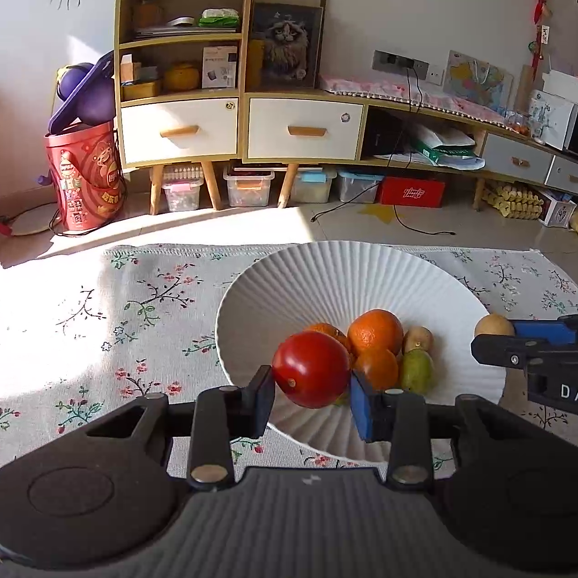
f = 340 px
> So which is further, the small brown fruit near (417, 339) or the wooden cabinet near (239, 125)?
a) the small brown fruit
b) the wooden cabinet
b
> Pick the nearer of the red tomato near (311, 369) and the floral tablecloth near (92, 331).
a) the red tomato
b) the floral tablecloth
a
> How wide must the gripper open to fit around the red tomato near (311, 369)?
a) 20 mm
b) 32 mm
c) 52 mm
b
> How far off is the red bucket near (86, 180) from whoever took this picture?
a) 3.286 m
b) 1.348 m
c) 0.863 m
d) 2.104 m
c
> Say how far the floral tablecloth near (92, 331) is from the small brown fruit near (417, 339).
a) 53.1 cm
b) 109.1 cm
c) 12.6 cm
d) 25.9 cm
d
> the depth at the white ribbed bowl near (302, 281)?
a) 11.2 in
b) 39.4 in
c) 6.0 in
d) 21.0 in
a
